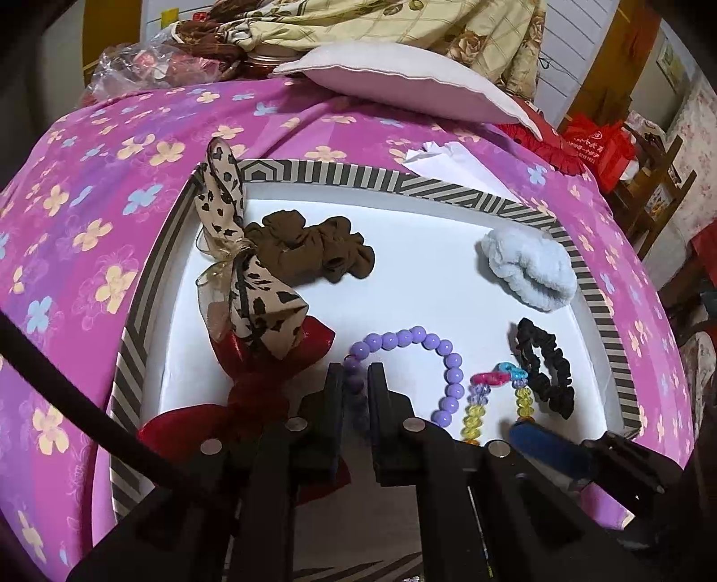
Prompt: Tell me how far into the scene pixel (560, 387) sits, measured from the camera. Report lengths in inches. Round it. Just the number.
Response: 6

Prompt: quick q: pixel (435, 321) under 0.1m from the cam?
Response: No.

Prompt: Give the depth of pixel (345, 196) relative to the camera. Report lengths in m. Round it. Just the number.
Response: 0.20

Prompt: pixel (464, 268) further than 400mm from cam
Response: No.

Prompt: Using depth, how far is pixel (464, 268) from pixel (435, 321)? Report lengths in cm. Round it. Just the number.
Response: 6

